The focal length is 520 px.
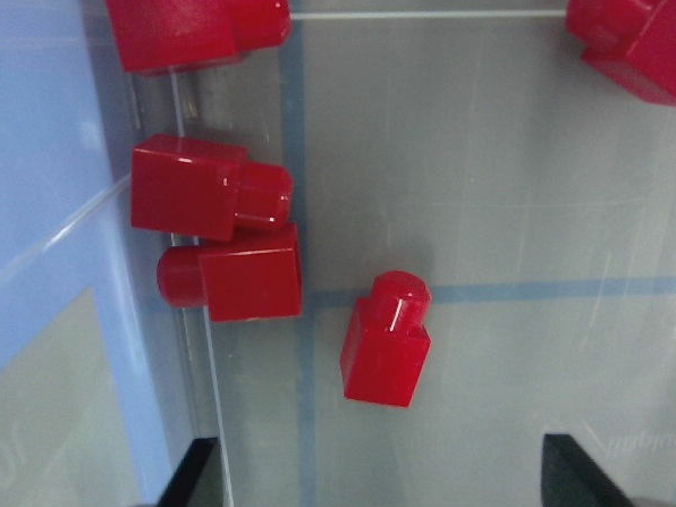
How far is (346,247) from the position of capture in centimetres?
24.8

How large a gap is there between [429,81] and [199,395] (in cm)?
19.2

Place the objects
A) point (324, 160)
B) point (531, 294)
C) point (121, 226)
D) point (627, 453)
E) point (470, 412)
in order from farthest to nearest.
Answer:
1. point (627, 453)
2. point (470, 412)
3. point (531, 294)
4. point (324, 160)
5. point (121, 226)

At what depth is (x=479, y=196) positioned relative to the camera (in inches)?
9.61

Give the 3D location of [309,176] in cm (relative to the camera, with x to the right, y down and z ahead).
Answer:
(-1.3, -3.4, 23.3)

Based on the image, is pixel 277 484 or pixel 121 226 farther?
pixel 277 484

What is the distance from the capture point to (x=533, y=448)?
0.310 metres

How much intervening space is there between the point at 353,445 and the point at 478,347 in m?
0.090

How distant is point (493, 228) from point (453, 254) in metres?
0.023

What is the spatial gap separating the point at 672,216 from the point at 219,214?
0.217m

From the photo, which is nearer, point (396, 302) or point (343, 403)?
point (396, 302)

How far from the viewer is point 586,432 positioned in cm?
30.9

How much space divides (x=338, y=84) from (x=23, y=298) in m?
0.141

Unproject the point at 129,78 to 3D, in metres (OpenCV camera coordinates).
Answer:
(-0.083, -0.070, 0.209)

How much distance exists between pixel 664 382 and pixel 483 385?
10.7 centimetres

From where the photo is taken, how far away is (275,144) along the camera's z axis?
226 millimetres

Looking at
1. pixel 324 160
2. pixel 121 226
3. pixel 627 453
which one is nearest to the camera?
pixel 121 226

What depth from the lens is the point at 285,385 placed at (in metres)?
0.276

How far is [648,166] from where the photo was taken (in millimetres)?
245

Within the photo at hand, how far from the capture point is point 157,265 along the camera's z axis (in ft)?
0.722

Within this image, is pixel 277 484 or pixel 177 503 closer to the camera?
pixel 177 503

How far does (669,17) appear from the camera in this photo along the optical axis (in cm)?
18.4

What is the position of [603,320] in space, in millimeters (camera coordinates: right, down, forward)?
(141, 36, 278)
